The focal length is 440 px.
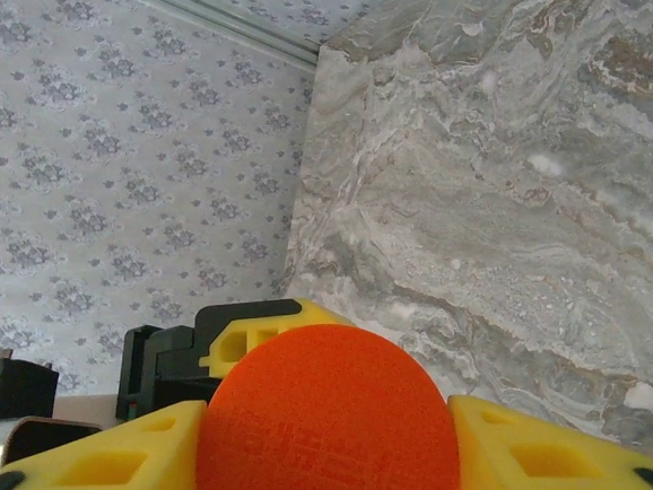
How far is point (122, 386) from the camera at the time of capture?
6.39 inches

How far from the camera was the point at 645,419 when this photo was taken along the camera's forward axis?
10.37 inches

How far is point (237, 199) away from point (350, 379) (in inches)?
27.01

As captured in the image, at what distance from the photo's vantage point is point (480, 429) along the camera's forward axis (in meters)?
0.076

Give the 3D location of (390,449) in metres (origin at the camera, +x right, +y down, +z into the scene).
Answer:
(0.011, 0.037, 0.078)

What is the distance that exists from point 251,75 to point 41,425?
72.7 cm

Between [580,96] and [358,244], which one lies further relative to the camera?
[358,244]

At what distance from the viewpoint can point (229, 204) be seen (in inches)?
29.00

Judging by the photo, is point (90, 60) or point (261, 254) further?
point (261, 254)

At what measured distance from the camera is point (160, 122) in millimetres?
677

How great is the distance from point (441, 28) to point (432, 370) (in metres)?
0.363

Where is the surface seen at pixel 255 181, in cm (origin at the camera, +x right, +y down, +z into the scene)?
(-12.1, -10.9, 75.9)

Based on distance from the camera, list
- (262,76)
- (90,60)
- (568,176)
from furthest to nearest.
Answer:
(262,76)
(90,60)
(568,176)

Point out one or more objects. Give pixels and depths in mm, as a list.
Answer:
- round orange cap (327, 413): 80 mm

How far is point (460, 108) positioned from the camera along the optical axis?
44.0cm

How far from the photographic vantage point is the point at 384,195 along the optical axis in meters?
0.522

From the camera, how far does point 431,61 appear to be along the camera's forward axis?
0.490 metres

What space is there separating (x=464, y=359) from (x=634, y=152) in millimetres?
203
